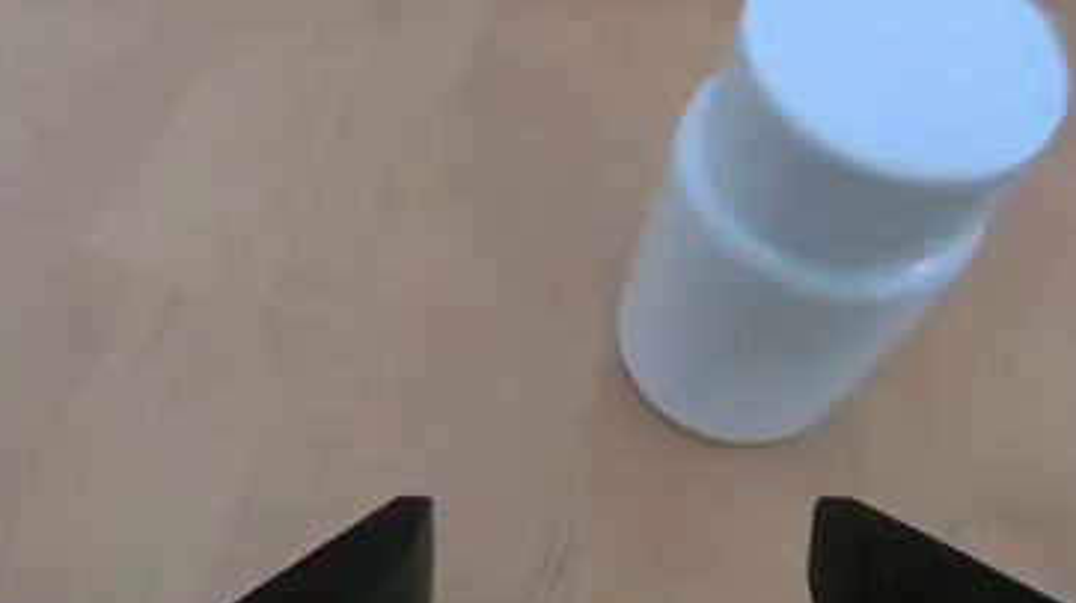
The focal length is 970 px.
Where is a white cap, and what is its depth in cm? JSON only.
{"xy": [890, 102], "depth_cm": 9.9}
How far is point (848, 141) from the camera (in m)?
0.097
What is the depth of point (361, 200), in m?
0.172
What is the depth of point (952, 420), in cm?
16.3
